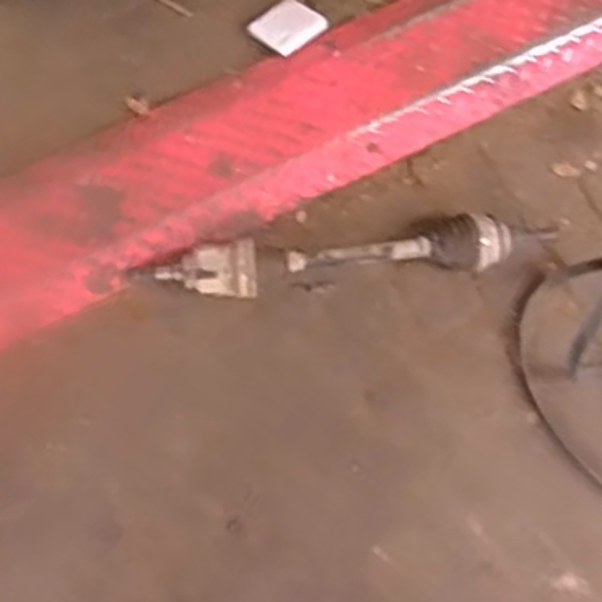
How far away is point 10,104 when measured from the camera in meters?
1.567

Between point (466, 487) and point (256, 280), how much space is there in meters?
0.408

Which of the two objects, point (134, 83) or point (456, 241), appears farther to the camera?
point (134, 83)

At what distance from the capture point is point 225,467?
1.383 meters

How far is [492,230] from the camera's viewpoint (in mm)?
1413

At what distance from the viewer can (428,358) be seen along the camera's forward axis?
144.0cm

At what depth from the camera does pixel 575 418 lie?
4.608ft

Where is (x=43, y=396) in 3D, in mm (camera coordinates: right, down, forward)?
(-385, 142, 1399)

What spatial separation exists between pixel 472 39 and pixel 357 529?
2.537 feet

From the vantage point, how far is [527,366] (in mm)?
1427

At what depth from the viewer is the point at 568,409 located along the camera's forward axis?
4.621 ft

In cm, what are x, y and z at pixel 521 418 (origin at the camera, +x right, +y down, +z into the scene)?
(30.6, 15.9, 141.2)

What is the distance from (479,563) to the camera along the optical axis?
1373 millimetres

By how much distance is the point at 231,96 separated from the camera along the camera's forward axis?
149.3 centimetres

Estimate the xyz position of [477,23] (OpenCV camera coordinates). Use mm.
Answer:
(289, -453, 1523)

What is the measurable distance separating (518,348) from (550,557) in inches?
11.02

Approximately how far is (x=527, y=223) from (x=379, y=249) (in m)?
0.233

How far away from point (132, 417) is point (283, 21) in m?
0.690

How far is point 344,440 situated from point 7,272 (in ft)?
1.860

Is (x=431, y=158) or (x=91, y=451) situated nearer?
(x=91, y=451)
